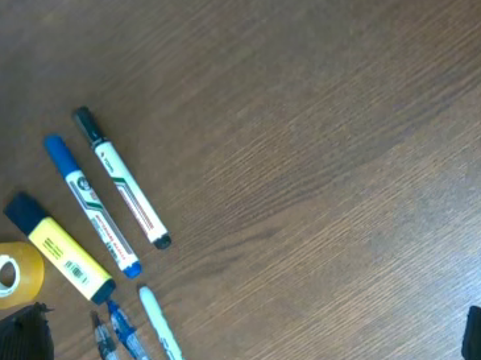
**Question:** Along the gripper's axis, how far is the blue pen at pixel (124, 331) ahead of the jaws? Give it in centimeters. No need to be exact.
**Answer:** Roughly 19 cm.

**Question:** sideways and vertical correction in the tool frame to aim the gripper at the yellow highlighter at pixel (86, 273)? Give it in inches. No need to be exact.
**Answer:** Move 6 in left and 6 in down.

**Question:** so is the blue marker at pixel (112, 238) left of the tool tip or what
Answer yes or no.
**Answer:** Yes

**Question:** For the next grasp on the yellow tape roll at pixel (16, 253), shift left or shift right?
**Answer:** My answer: left.

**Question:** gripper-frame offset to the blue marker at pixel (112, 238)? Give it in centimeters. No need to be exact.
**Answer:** Move 12 cm left, 12 cm down and 22 cm forward.

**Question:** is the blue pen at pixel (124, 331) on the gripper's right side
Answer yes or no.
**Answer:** No

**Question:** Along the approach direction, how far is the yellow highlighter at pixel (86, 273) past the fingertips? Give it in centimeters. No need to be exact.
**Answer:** 21 cm in the pointing direction.

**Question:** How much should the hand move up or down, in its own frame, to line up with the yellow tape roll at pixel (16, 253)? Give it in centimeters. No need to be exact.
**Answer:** Go 14 cm down.

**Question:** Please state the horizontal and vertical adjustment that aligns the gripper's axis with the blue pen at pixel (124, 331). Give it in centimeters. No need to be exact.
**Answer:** In the gripper's own frame, pointing the fingers straight at the blue pen at pixel (124, 331) calls for a shift of 11 cm left and 19 cm down.

